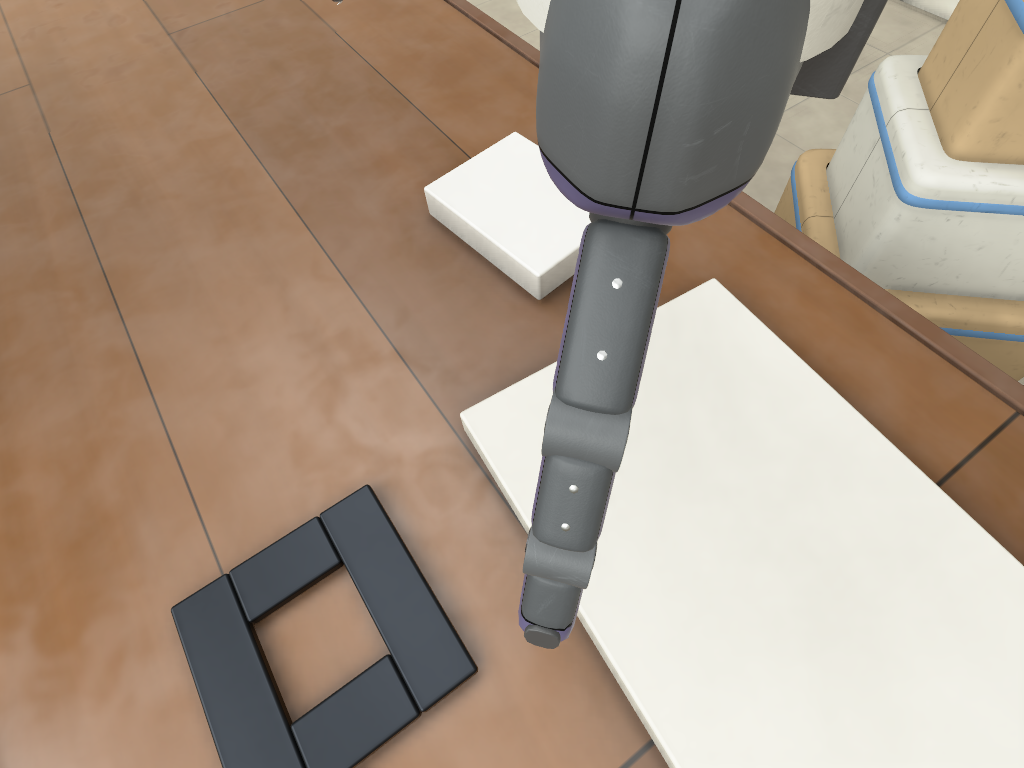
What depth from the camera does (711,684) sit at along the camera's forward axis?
228 millimetres

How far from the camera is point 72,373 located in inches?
14.01

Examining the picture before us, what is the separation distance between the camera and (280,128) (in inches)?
18.97

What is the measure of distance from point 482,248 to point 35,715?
1.120 feet

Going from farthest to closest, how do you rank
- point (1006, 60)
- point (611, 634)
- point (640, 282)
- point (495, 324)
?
point (1006, 60) > point (495, 324) > point (611, 634) > point (640, 282)

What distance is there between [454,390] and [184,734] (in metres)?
0.208

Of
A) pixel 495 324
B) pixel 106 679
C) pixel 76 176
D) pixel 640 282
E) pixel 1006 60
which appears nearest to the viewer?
pixel 640 282

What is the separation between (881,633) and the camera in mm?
234

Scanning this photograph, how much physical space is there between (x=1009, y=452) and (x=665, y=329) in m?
0.190

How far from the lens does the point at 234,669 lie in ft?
0.828

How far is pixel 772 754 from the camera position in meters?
0.214

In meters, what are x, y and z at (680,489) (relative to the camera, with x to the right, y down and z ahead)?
(0.083, 0.052, 0.272)

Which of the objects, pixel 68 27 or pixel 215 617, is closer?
pixel 215 617

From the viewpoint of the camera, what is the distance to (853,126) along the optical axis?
2.519ft

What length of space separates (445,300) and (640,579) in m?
0.214

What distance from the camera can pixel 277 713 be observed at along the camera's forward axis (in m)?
0.242

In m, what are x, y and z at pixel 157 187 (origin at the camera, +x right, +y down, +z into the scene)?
(-0.290, -0.161, 0.449)

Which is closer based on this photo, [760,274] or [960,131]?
[760,274]

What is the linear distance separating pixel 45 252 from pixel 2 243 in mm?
42

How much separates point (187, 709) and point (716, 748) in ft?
0.761

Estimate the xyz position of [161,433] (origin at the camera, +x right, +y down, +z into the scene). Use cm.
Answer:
(-20.9, 3.0, 32.9)

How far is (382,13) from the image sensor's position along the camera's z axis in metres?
0.577
